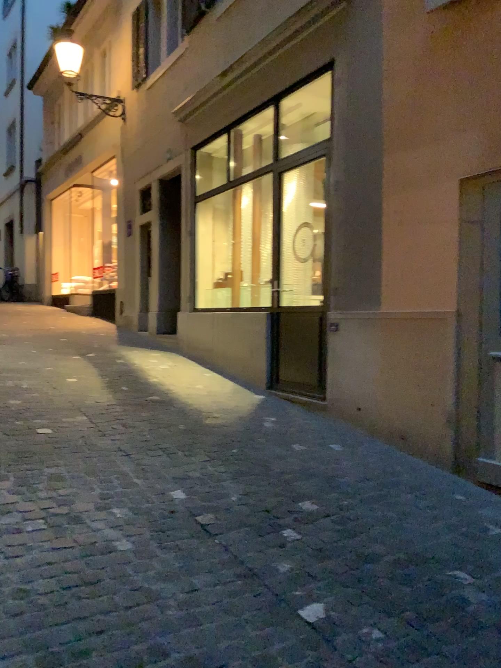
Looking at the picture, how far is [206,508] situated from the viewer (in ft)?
10.1

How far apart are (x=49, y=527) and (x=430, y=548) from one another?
189cm

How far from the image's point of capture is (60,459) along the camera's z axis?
141 inches

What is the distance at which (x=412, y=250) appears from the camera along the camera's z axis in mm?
4086

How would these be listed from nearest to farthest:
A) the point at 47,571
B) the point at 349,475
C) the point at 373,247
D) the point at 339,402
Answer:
the point at 47,571, the point at 349,475, the point at 373,247, the point at 339,402

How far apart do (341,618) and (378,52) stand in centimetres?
408

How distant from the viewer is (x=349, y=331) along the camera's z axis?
470 centimetres

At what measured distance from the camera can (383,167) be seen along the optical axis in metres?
4.34

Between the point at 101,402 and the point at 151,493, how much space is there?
1.91 metres

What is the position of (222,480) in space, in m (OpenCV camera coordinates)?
(-0.17, 0.97, 3.48)

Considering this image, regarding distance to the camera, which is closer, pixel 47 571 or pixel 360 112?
pixel 47 571

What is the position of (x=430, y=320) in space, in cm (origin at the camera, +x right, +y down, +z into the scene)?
(129, -4, 393)

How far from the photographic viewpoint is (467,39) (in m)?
3.65

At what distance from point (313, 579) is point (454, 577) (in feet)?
2.15

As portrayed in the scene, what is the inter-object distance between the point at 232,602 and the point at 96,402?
3021 millimetres

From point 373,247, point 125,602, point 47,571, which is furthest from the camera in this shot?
point 373,247

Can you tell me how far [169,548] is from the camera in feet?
8.65

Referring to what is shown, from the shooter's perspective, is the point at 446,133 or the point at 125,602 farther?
the point at 446,133

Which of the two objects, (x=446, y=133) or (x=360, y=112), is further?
(x=360, y=112)

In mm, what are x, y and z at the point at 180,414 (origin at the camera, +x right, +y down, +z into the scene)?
(-596, 757, 4742)

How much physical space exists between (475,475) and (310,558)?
1531 mm

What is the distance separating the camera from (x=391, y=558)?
2664mm

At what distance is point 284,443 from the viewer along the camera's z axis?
13.7ft
